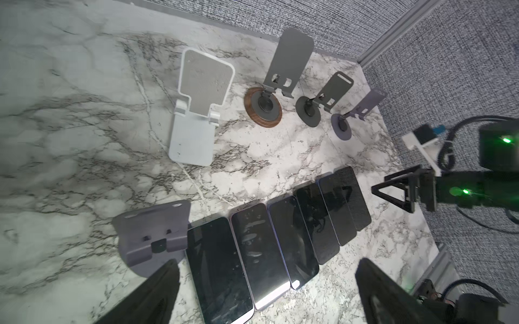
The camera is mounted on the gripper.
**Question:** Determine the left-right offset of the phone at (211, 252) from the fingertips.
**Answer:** Taken left-right from the claw, the phone at (211, 252) is located 79 millimetres to the left.

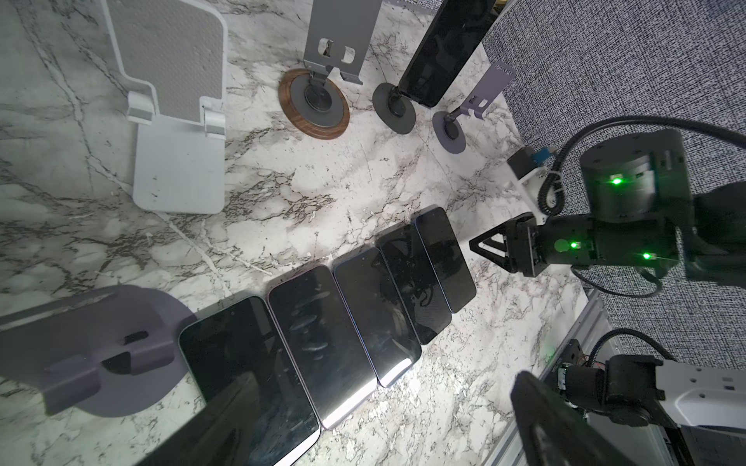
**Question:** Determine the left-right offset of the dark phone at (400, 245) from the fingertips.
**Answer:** Taken left-right from the claw, the dark phone at (400, 245) is located 27 millimetres to the right.

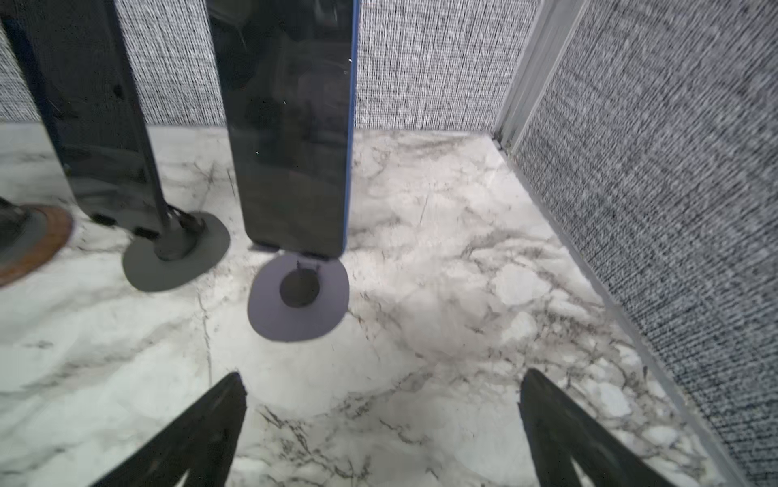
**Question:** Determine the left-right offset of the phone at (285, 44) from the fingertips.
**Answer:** Taken left-right from the claw, the phone at (285, 44) is located 41 millimetres to the left.

